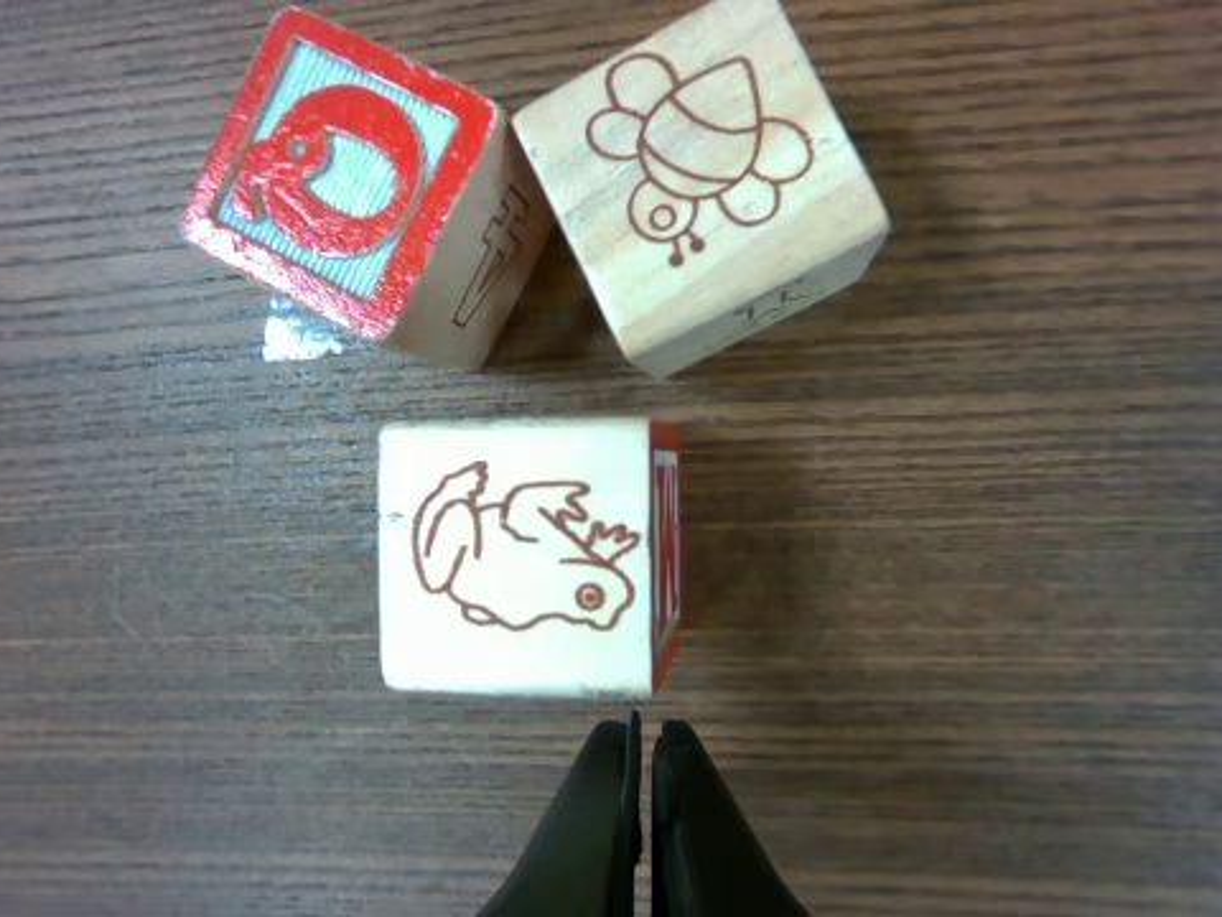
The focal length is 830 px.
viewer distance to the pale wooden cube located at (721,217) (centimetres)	8.4
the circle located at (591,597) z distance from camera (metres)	0.086
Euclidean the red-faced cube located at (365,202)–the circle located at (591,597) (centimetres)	5.0
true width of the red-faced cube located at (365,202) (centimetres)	4.0
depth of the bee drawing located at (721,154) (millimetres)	84
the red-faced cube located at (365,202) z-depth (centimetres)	9.1
